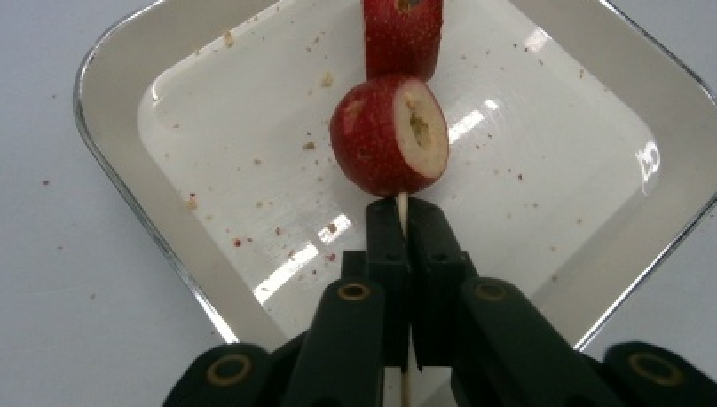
1. In three-dimensional space, how far apart are pixel (x=178, y=111) and pixel (x=630, y=278)? Use centimeters. Answer in a sentence.
As the crow flies, pixel (x=178, y=111) to pixel (x=630, y=278) is 14.1cm.
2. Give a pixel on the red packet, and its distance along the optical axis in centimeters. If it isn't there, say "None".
None
3. Where in the image can you see a red hawthorn fruit? If it isn't there, say "None".
(x=387, y=134)
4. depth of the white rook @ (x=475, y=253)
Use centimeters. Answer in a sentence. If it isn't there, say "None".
None
5. I'd like the distance from the camera to pixel (x=597, y=299). Use centimeters. Answer in a sentence.
From the look of it, pixel (x=597, y=299) is 10.5cm from the camera.
